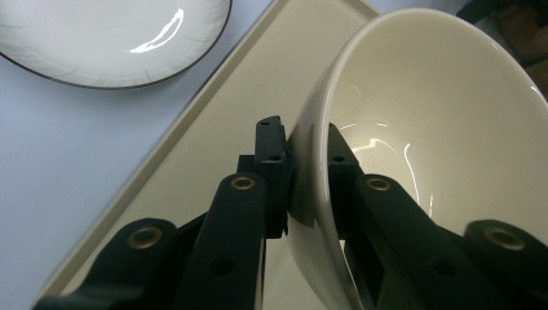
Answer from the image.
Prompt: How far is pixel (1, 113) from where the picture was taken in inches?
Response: About 7.7 inches.

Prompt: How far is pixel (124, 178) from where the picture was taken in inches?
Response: About 8.1 inches.

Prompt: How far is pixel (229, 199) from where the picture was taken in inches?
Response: About 2.6 inches.

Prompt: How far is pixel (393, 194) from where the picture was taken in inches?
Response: About 2.5 inches.

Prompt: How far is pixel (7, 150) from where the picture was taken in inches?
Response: About 7.6 inches.

